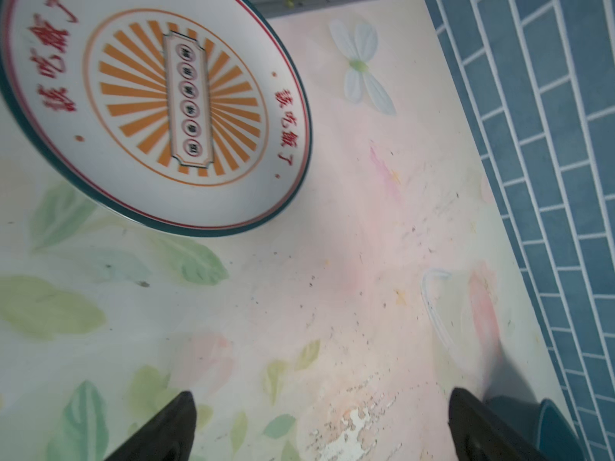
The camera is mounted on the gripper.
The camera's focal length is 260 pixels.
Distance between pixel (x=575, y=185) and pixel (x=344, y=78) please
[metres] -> about 0.425 m
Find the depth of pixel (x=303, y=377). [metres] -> about 0.211 m
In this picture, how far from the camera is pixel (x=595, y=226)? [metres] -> about 0.412 m
